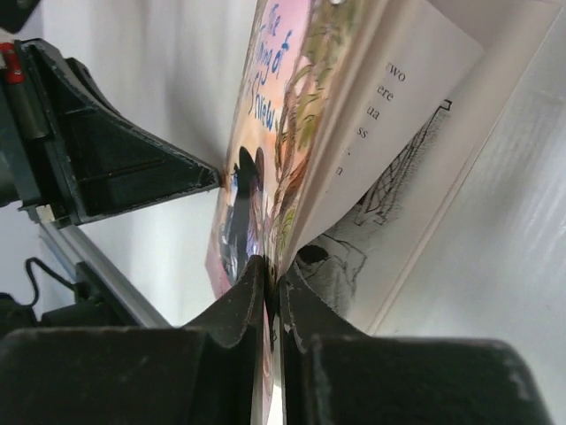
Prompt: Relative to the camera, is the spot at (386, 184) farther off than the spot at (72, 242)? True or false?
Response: False

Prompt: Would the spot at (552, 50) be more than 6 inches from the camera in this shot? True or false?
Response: False

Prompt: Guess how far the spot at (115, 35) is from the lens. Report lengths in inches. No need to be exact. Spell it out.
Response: Twelve inches

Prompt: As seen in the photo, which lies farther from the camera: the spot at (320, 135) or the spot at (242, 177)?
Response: The spot at (242, 177)

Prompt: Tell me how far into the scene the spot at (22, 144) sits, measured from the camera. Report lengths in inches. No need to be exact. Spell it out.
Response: Seven inches

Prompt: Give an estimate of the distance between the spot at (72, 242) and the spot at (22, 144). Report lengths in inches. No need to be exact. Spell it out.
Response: Fourteen inches

